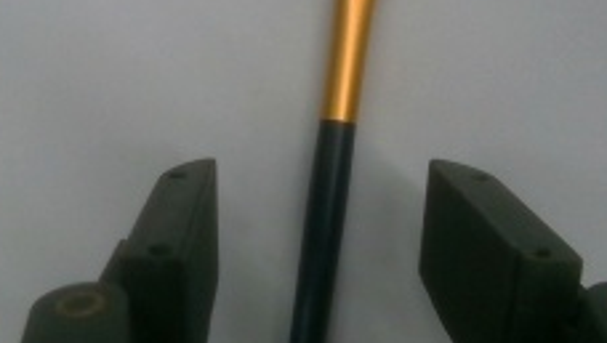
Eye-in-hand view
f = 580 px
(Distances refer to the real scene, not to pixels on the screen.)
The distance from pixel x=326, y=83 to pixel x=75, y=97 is 5.5cm.
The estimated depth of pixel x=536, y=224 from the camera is 7.8cm.
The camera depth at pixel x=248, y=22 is 12.5cm.
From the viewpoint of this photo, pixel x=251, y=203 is 12.5cm away.
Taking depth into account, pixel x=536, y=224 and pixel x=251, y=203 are 6.3cm apart.
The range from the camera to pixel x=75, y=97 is 12.5cm.
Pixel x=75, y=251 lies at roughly 12.5cm from the camera.
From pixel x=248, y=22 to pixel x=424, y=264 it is 6.3cm.
